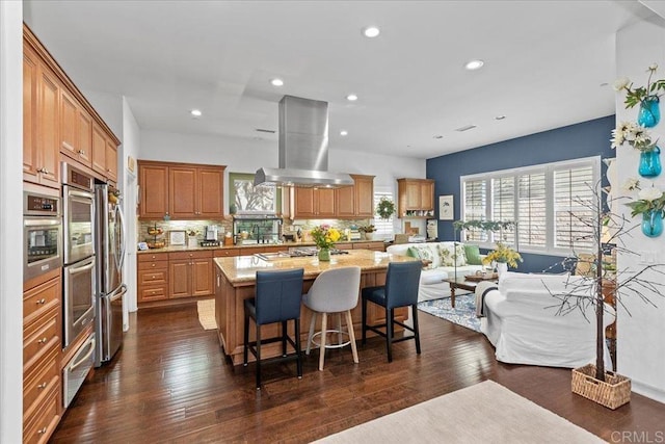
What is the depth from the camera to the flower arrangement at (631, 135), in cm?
262.9
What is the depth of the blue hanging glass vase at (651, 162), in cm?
257.6
